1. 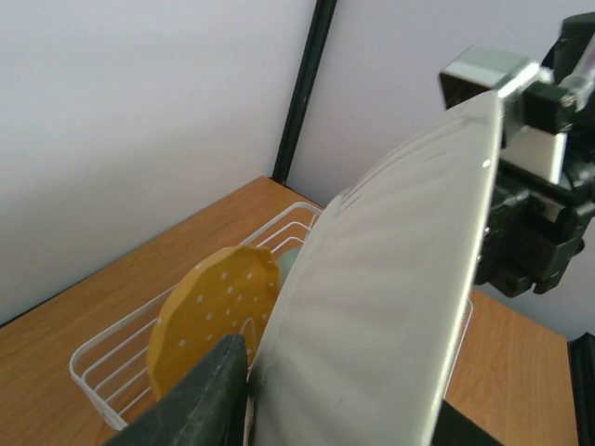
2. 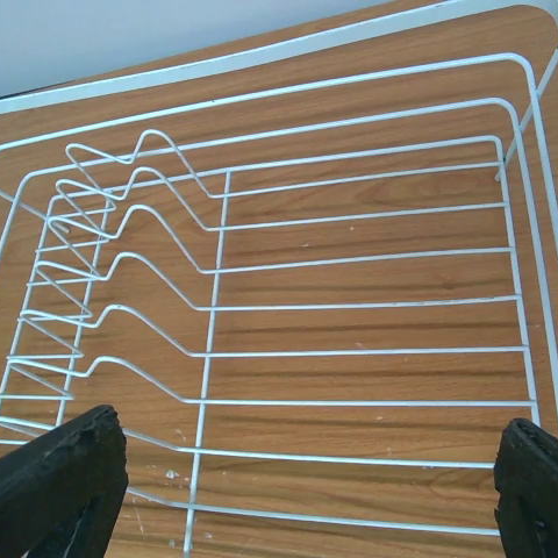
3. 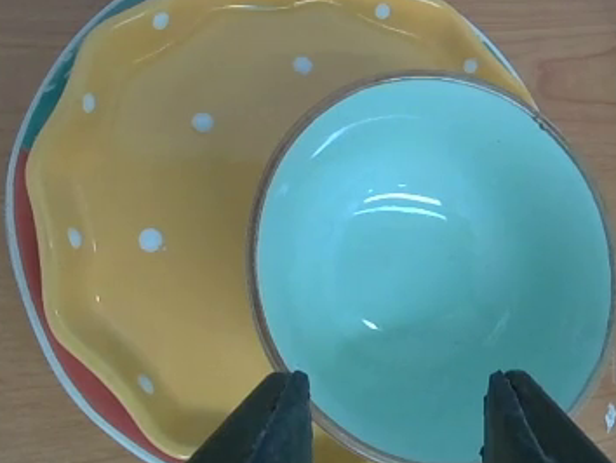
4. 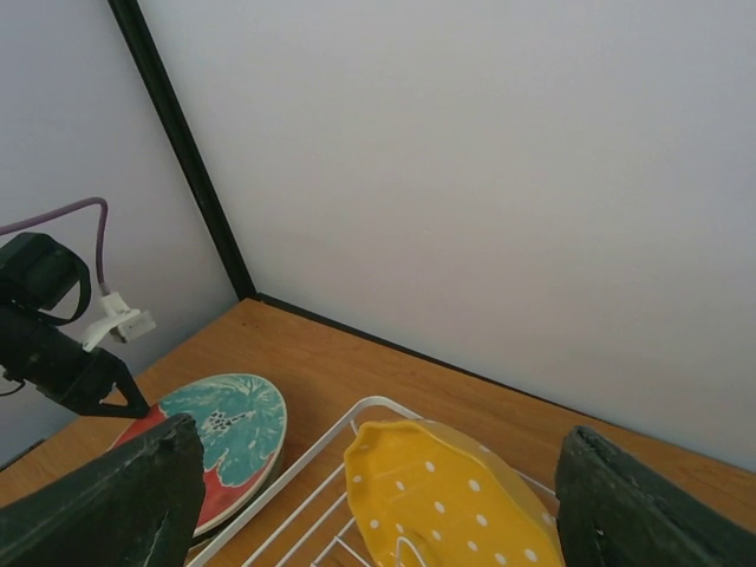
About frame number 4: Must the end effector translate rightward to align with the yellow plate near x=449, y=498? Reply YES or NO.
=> YES.
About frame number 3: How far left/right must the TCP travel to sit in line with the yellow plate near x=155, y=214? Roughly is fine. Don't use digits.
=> Eight centimetres to the left.
